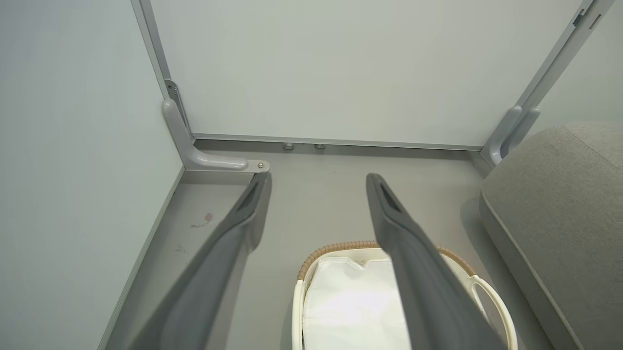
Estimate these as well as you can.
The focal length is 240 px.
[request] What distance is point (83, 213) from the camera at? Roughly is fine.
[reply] 290 millimetres.
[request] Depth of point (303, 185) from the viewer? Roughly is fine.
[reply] 683 millimetres.
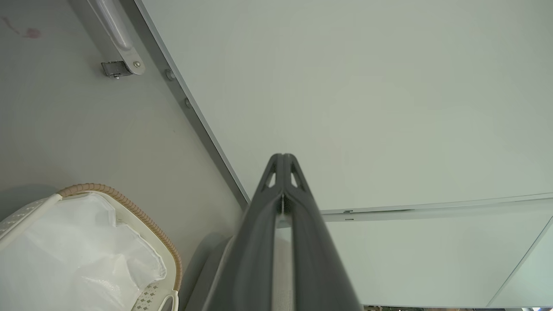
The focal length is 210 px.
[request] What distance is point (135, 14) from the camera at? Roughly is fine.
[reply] 575 millimetres.
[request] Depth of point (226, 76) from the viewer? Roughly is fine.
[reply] 588 millimetres.
